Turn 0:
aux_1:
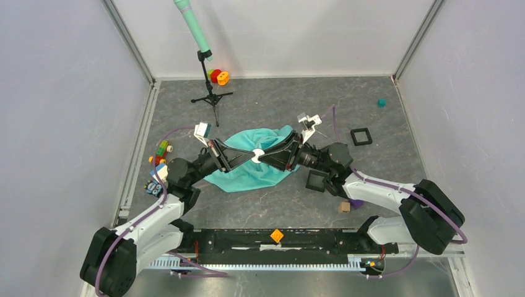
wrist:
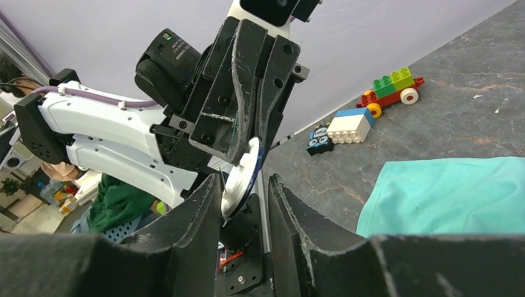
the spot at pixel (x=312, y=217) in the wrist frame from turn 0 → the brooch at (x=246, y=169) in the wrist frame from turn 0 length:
0.06 m
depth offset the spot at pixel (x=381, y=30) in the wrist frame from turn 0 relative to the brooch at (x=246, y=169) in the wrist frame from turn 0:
0.52 m
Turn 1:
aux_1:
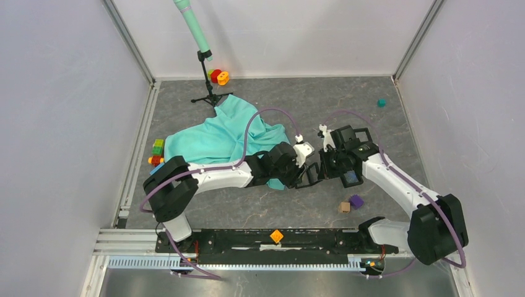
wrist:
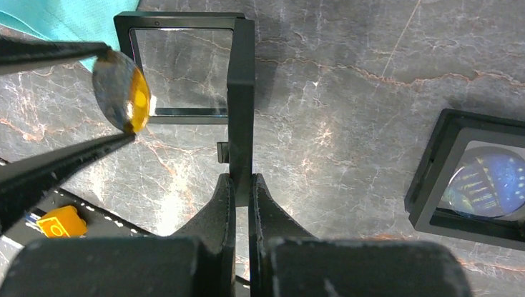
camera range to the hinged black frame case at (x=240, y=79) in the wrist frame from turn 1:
0.11 m
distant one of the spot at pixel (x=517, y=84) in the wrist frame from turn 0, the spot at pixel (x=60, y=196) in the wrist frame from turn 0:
the spot at pixel (x=60, y=196) in the wrist frame from turn 0
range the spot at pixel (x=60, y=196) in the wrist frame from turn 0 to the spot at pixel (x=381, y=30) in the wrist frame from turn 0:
4.81 m
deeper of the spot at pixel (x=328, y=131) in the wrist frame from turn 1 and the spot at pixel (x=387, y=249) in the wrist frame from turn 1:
the spot at pixel (x=328, y=131) in the wrist frame from turn 1
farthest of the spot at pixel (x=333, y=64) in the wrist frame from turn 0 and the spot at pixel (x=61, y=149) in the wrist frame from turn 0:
the spot at pixel (x=333, y=64) in the wrist frame from turn 0
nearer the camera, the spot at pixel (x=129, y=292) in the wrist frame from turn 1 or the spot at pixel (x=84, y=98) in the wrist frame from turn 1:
the spot at pixel (x=129, y=292) in the wrist frame from turn 1
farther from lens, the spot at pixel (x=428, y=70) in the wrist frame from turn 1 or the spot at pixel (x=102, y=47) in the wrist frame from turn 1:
the spot at pixel (x=428, y=70) in the wrist frame from turn 1
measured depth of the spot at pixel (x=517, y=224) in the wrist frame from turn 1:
0.19 m
